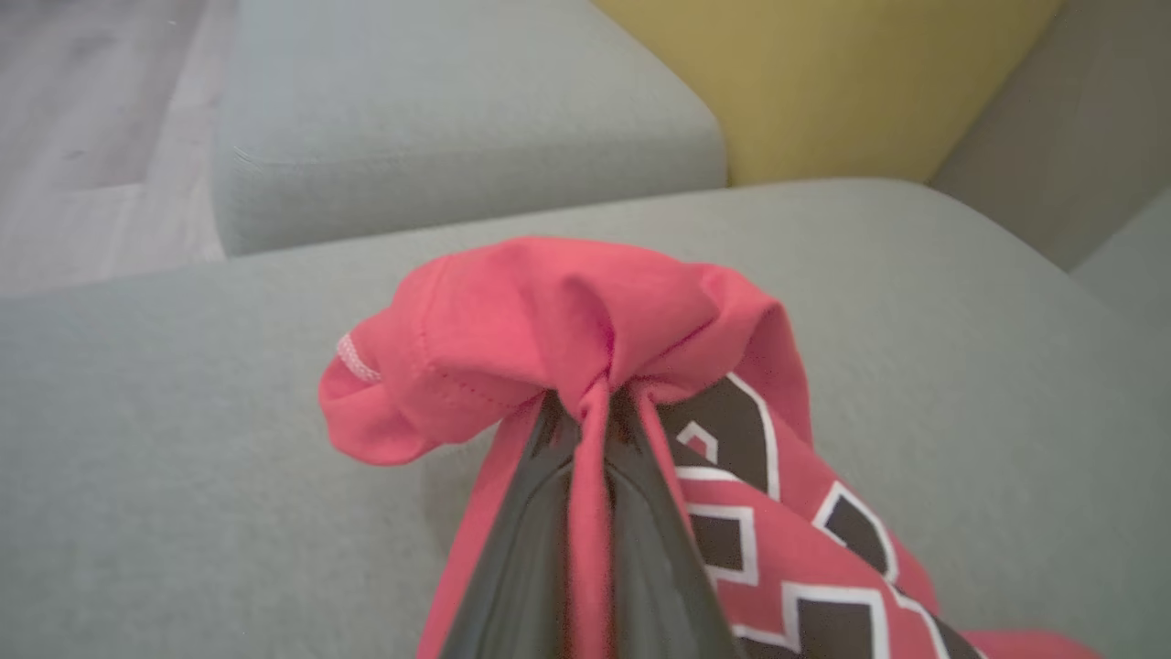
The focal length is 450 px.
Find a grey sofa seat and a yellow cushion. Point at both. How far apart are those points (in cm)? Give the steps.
Grey sofa seat: pixel (421, 113), depth ≈ 40.1 cm
Yellow cushion: pixel (831, 56), depth ≈ 43.9 cm
Offset in the image plane ≈ 40.4 cm
Depth offset = 43.9 - 40.1 = 3.8 cm
Distance = √(offset in the image plane² + depth offset²) = √(40.4² + 3.8²) = 40.6 cm
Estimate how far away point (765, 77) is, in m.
0.511
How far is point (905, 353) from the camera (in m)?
0.243
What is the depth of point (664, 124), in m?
0.502
